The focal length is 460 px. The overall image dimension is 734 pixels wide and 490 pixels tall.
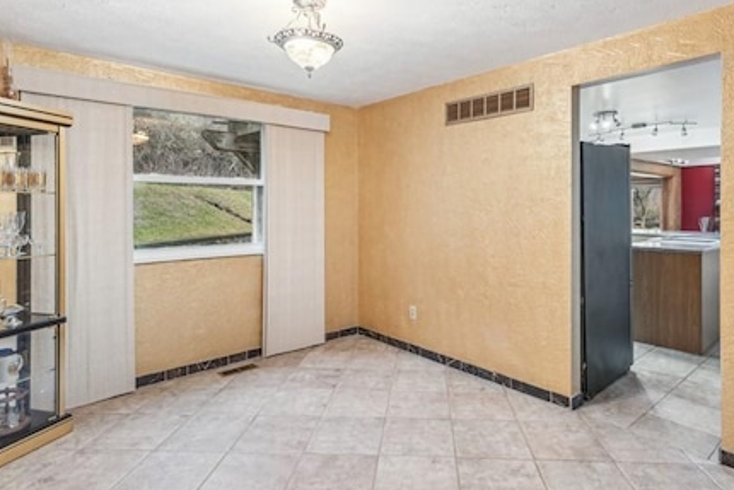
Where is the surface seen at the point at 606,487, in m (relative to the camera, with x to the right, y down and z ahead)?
(1.17, 1.16, 2.30)

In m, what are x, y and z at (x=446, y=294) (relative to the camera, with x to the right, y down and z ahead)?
(0.70, 0.42, 4.05)

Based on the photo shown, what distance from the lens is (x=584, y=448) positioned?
267 cm

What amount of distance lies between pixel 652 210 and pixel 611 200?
5.69 meters

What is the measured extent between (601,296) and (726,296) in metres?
1.09

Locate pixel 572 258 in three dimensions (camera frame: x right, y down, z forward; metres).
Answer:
(1.42, 0.09, 3.10)

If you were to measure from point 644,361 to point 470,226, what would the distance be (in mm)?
2041

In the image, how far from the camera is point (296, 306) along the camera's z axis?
452 centimetres

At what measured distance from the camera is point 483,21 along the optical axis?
2.50 metres

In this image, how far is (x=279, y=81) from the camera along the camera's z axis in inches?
152

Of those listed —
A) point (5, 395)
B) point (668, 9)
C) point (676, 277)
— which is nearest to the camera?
point (668, 9)

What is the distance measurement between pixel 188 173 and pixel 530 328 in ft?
9.98

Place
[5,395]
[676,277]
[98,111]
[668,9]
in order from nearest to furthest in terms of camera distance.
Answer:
[668,9] < [5,395] < [98,111] < [676,277]

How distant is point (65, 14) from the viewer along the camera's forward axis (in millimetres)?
2564

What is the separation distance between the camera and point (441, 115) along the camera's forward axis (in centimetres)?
391

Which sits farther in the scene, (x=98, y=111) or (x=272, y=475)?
(x=98, y=111)

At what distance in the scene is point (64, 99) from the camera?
10.6 feet

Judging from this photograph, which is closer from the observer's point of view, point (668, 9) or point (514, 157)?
point (668, 9)

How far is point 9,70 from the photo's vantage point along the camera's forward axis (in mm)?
2958

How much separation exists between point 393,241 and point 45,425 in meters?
2.89

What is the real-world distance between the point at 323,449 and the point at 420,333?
1.77 m

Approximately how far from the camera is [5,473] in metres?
2.61

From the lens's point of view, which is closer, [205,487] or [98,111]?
[205,487]
